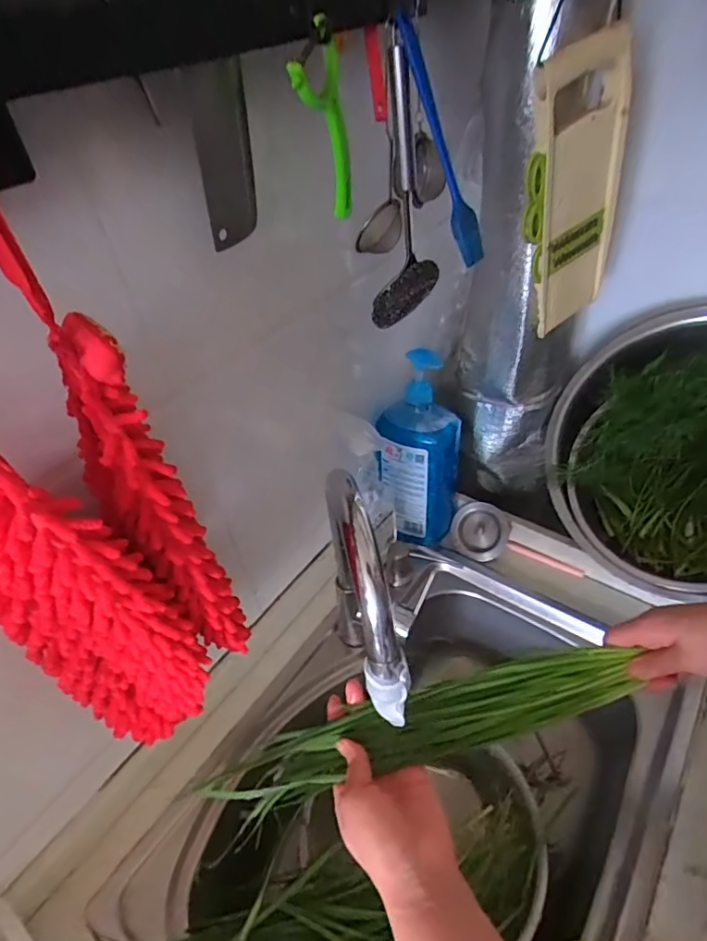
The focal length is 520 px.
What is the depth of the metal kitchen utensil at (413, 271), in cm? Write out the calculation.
Edges: (395, 25), (377, 328)
Physical size ≈ 29.2 cm
Size in pixels = √((395 - 377)² + (328 - 25)²) = 304 px
Distance from the camera = focal length × physical size / size in pixels = 520 × 29.2 / 304 = 49.9 cm
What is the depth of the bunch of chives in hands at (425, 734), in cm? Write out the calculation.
Edges: (203, 791), (638, 655)
Physical size ≈ 40.4 cm
Size in pixels = √((638 - 203)² + (791 - 655)²) = 456 px
Distance from the camera = focal length × physical size / size in pixels = 520 × 40.4 / 456 = 46.1 cm
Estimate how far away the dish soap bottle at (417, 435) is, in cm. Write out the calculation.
Edges: (418, 347), (417, 543)
Physical size ≈ 26.9 cm
Size in pixels = √((418 - 417)² + (543 - 347)²) = 196 px
Distance from the camera = focal length × physical size / size in pixels = 520 × 26.9 / 196 = 71.4 cm
